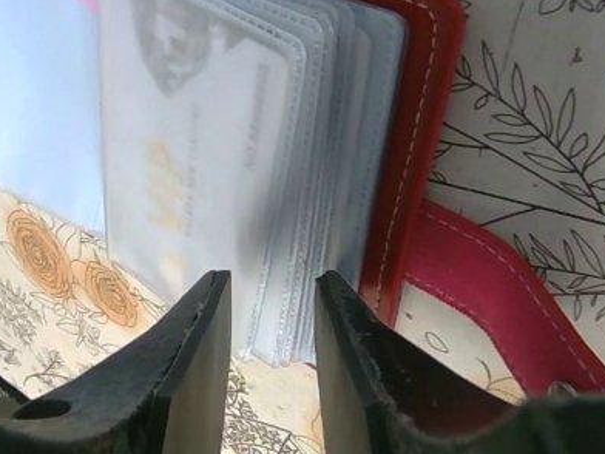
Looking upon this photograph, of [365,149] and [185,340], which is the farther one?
[365,149]

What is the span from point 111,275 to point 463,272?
13.5 centimetres

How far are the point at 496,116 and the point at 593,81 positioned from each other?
0.69 inches

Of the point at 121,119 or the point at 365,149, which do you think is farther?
the point at 121,119

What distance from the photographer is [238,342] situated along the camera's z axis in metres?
0.17

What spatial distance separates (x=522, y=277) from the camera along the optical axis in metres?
0.12

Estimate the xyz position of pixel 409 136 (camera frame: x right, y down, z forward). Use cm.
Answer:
(2.0, -1.7, 12.6)

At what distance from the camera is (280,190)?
139 mm

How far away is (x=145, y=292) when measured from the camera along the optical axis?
22.0 centimetres

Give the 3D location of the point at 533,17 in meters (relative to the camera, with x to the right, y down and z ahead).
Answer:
(0.037, -0.033, 0.106)

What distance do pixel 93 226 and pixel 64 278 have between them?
6.1cm

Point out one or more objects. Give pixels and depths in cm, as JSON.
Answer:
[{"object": "pale grey card", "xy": [193, 133], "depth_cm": 14.5}]

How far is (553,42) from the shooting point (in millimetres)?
106

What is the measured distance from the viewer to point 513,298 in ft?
0.42

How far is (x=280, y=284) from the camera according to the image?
154mm

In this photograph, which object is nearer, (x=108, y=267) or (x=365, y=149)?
(x=365, y=149)

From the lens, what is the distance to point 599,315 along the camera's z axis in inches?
4.93

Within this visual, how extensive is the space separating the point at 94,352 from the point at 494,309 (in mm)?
184
